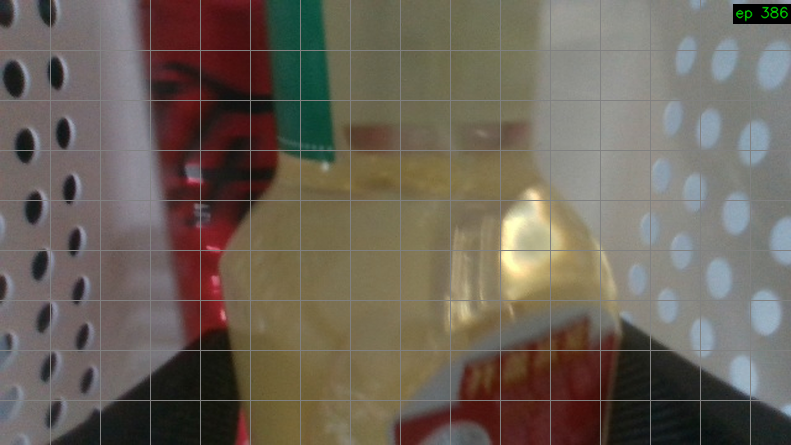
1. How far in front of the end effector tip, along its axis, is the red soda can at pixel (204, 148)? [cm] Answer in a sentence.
The approach-axis offset between the TCP and the red soda can at pixel (204, 148) is 9.1 centimetres.
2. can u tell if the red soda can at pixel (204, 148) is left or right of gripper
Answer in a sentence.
With the gripper as reference, the red soda can at pixel (204, 148) sits to the left.
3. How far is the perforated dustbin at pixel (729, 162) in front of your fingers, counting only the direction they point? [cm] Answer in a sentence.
The forward distance from the fingertips along the approach axis to the perforated dustbin at pixel (729, 162) is 8.2 centimetres.
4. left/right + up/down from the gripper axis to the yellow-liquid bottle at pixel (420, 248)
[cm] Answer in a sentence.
Centering the claw on the yellow-liquid bottle at pixel (420, 248) means moving it 0.3 centimetres right and 0.9 centimetres up.
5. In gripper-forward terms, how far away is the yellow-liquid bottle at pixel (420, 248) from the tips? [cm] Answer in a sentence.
The forward distance from the fingertips along the approach axis to the yellow-liquid bottle at pixel (420, 248) is 4.3 centimetres.
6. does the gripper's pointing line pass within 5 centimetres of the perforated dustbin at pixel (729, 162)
Nope
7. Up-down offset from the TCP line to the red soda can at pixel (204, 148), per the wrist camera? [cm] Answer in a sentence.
The vertical component of the red soda can at pixel (204, 148)'s offset from the gripper axis, in the wrist image, is 2.6 centimetres up.
